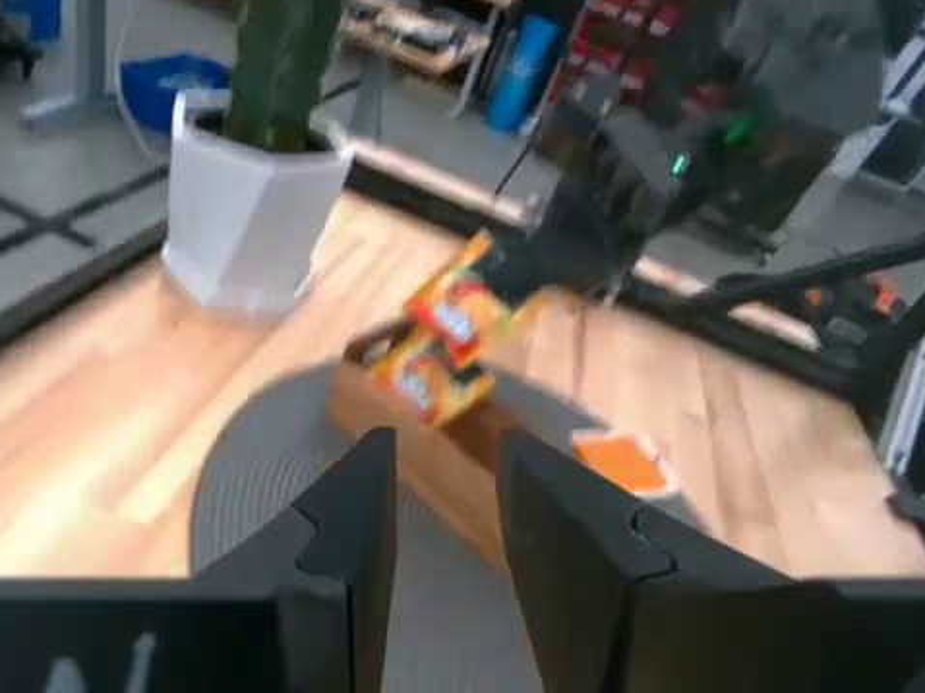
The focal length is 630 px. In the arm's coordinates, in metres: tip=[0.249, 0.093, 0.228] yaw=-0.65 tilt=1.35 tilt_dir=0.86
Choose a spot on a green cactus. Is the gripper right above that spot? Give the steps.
Green cactus: pixel (285, 35)
Going straight down, the gripper lands: below the picture
Gap right in the picture: about -0.085 m
Gap up in the picture: about 0.373 m
Picture right, in the arm's axes = (cos(yaw), sin(yaw)) = (cos(-0.65), sin(-0.65)) = (0.796, -0.605)
Picture up, in the arm's axes = (-sin(yaw), cos(yaw)) = (0.605, 0.796)
Move = gap right * picture right + gap up * picture up = -0.085 * (0.796, -0.605) + 0.373 * (0.605, 0.796) = (0.158, 0.348) m
Target = tip + move = (0.249, 0.093) + (0.158, 0.348) = (0.407, 0.441) m
Length of the move = sqrt(0.158^2 + 0.348^2) = 0.382 m
Lined up (within 0.02 m)? 0.382 >= 0.02, so no
